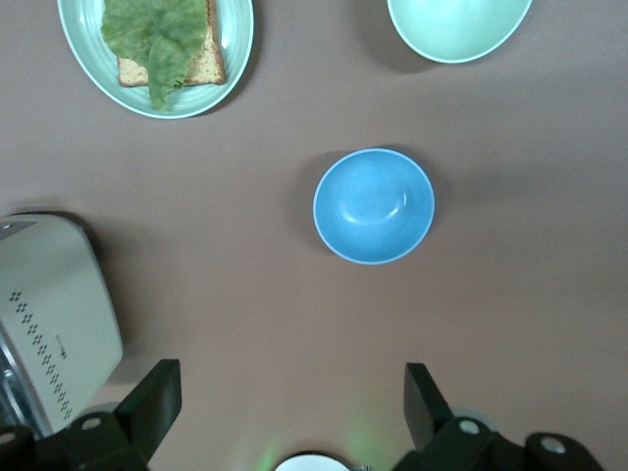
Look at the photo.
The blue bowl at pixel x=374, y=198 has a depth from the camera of 46.4 cm.
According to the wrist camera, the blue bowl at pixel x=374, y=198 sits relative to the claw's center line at 8.5 cm up.
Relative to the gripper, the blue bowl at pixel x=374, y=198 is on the right.
